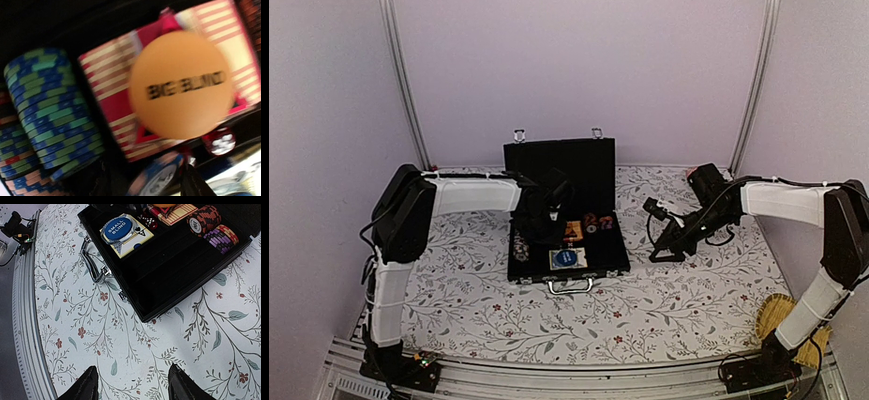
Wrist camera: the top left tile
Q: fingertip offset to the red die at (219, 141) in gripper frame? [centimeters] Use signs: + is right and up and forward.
4.5, 1.7, 0.7
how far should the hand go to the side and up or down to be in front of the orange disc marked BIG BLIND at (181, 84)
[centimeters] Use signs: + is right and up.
1.5, 5.7
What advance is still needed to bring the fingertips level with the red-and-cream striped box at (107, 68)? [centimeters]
1.6
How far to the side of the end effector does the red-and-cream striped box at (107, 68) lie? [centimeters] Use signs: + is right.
-1.9
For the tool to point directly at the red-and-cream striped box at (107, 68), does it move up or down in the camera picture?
up
